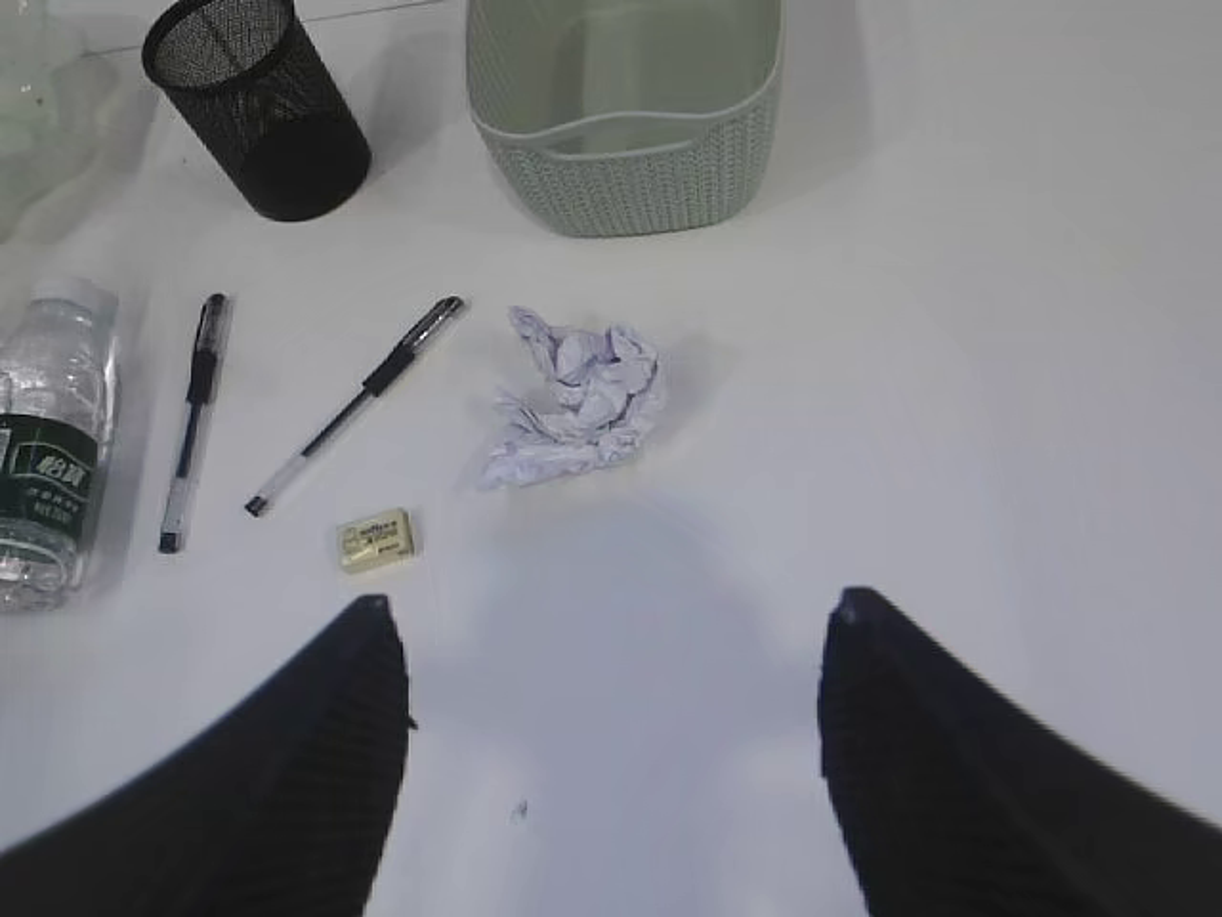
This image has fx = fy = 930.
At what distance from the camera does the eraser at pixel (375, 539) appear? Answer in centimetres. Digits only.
43.5
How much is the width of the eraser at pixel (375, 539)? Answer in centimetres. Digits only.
2.4
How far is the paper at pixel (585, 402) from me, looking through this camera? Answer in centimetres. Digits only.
43.2
